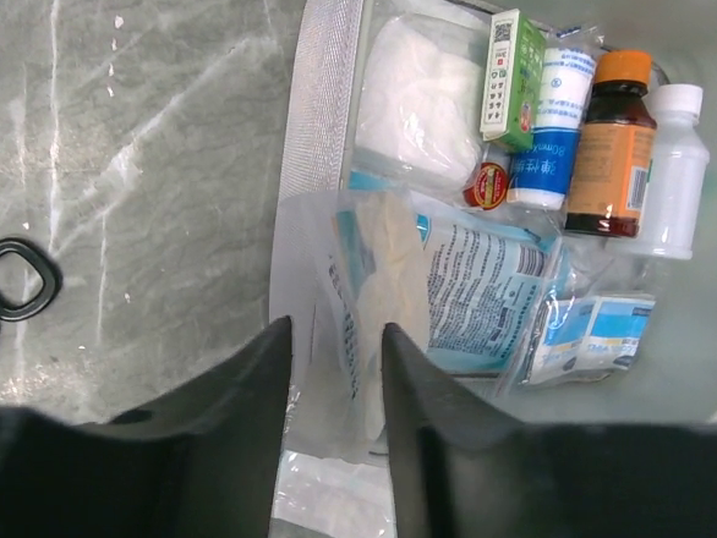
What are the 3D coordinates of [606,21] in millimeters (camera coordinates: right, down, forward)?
(131, -131, 252)

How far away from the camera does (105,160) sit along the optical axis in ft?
0.683

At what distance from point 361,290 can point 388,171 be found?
8.7cm

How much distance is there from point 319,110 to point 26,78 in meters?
0.125

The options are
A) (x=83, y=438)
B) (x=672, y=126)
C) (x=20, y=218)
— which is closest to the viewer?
(x=83, y=438)

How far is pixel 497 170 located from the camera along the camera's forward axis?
0.857 ft

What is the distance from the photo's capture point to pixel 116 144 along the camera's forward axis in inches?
8.22

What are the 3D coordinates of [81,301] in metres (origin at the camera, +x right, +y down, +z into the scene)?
(-0.124, 0.014, 0.212)

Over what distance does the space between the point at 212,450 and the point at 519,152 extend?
9.21 inches

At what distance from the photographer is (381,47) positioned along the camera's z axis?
21.5cm

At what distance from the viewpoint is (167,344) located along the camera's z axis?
22.7 centimetres

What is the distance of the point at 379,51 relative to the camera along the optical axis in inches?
8.47

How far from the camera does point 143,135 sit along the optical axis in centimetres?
21.2

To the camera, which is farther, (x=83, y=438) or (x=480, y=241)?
(x=480, y=241)

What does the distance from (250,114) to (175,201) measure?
0.054 metres

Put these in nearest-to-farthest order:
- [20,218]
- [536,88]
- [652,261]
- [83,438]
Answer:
[83,438] → [20,218] → [536,88] → [652,261]

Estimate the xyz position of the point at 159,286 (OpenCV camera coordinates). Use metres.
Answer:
(-0.093, 0.008, 0.223)

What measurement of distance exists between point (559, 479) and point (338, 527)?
268 mm

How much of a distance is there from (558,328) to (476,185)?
0.090 m

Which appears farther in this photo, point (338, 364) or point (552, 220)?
point (552, 220)

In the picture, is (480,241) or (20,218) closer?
(20,218)

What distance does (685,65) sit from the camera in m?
0.289

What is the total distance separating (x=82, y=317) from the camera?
21.3cm
